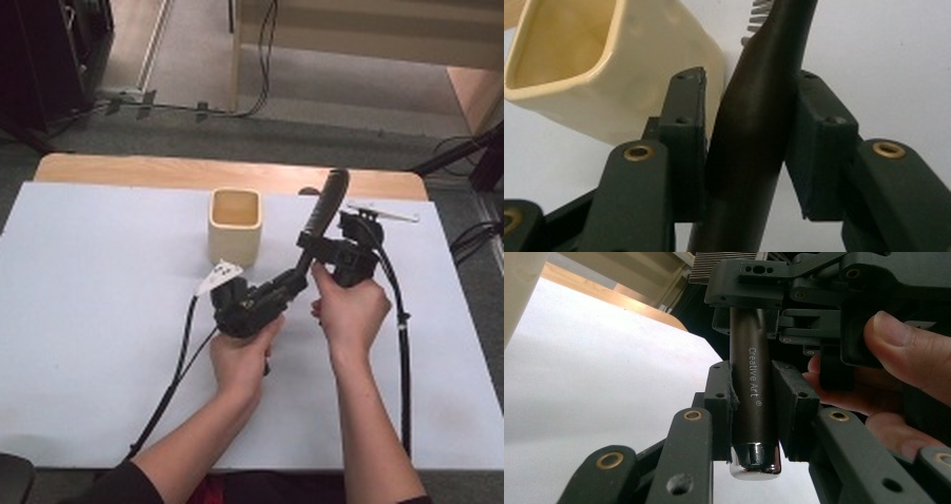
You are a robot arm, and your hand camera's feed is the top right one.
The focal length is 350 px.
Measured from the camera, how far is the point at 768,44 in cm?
8.8

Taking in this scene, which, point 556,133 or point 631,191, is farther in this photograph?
point 556,133

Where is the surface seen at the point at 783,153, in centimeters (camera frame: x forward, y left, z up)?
(9.4, -1.4, -0.7)

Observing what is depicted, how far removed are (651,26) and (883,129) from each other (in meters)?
0.137

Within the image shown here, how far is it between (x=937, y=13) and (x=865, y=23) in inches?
1.55

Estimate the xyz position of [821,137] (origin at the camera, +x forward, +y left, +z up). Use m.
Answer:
(0.077, -0.020, -0.002)

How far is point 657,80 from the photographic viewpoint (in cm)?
17.7

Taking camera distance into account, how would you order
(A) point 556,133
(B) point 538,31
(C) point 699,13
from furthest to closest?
(A) point 556,133 > (C) point 699,13 > (B) point 538,31

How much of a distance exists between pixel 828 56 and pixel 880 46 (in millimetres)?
31

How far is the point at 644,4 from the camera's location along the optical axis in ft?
0.558

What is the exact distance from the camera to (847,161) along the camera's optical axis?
3.12 inches

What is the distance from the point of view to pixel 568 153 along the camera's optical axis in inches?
11.96

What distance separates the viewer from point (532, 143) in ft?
1.081

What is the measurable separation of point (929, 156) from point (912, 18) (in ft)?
0.281

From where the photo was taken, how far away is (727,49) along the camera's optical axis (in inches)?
10.47

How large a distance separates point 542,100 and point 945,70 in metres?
0.211

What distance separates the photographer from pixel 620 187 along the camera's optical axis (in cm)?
6.5

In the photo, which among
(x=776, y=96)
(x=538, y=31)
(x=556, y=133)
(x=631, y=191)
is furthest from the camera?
(x=556, y=133)

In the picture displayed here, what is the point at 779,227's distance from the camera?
207 millimetres

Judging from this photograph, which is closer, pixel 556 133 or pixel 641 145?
pixel 641 145

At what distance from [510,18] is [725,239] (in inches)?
20.40

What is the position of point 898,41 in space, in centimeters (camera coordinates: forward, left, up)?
(21.2, -10.2, 5.1)

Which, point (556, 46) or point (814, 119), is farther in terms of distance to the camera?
point (556, 46)
